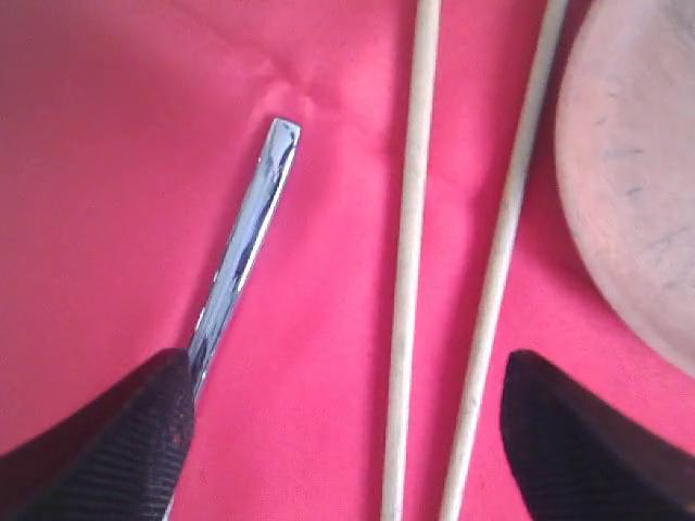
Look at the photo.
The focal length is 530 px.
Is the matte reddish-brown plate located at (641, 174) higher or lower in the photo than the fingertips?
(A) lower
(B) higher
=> (B)
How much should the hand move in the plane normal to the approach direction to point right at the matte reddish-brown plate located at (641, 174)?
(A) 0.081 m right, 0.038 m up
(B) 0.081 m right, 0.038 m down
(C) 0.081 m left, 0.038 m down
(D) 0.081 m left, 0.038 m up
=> (A)
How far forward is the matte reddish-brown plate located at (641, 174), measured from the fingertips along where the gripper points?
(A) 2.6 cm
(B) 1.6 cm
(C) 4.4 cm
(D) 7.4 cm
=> (C)
